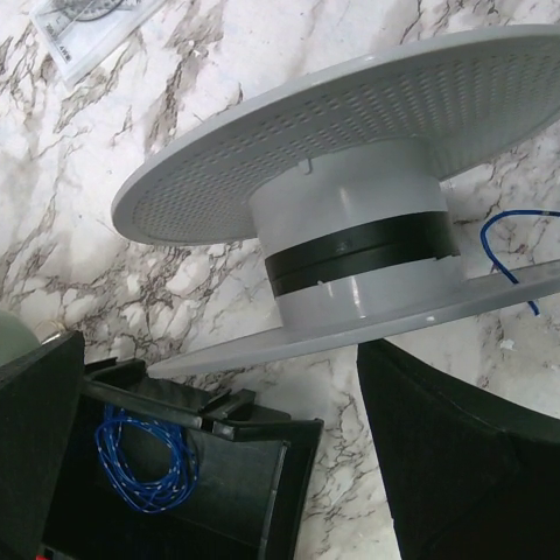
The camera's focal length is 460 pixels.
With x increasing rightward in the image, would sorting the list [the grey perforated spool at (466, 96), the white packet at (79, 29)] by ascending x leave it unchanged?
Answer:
no
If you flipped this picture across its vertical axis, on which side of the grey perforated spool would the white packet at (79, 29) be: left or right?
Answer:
right
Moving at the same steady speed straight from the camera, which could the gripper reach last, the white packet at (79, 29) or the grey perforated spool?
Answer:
the white packet
